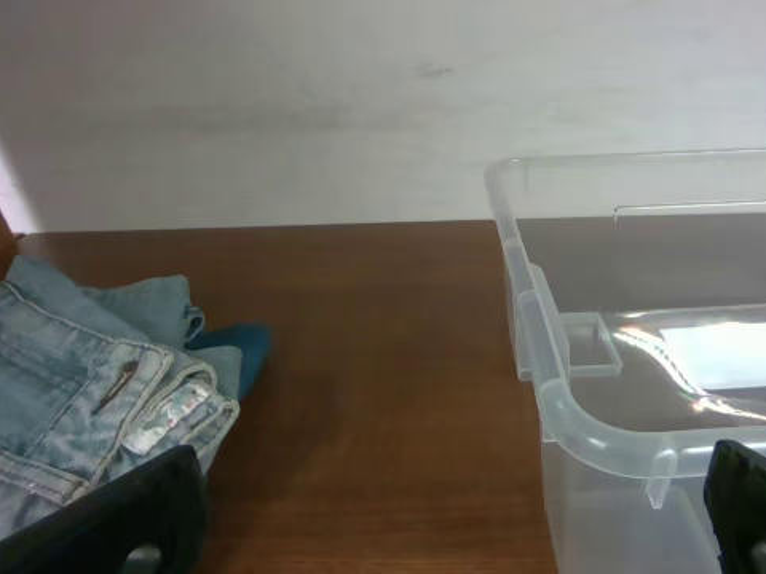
1. right or left: gripper position relative to the container at [739, 278] in the photo?
Left
2. The container at [739, 278] is the goal: which vertical direction on screen gets the denim at [72, 373] there?
Up
3. For the container at [739, 278], the stationary target, which direction must the denim at [72, 373] be moved horizontally in the image?
Right
4. If the gripper moves 10 inches straight forward, do its fingertips overshoot the position level with the denim at [72, 373]? (Y/N)
Y
5. Would getting the denim at [72, 373] to the container at [739, 278] involve moving it closer to the camera or farther from the camera?
Farther
